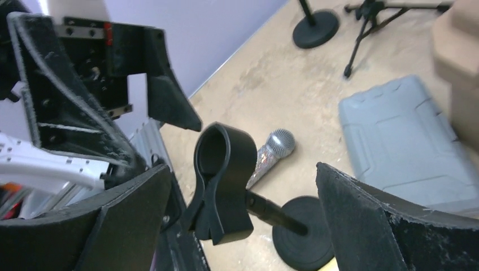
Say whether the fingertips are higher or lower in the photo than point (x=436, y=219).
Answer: higher
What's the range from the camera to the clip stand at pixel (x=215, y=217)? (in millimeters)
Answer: 190
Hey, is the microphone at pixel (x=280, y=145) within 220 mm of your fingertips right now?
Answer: no
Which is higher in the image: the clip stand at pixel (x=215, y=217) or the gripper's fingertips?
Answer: the gripper's fingertips
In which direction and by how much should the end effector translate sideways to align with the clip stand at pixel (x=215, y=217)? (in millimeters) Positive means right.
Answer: -20
